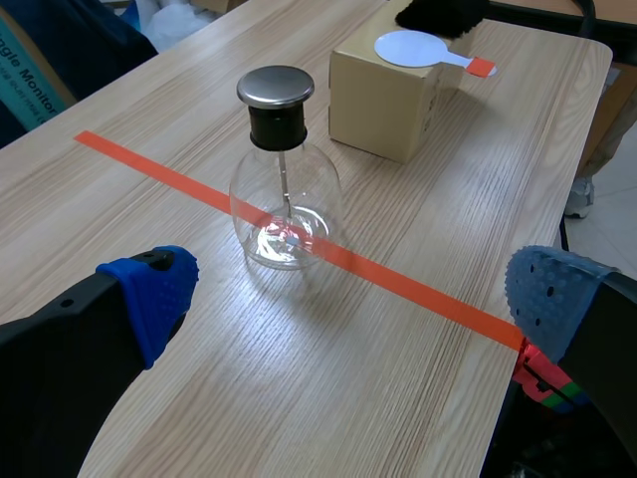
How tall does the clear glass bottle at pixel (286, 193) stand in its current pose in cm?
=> 15.4 centimetres
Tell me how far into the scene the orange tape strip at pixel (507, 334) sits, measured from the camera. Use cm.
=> 30.2 centimetres
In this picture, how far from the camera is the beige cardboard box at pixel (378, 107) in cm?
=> 38.9 centimetres
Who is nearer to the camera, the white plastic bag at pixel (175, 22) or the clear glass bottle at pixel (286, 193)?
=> the clear glass bottle
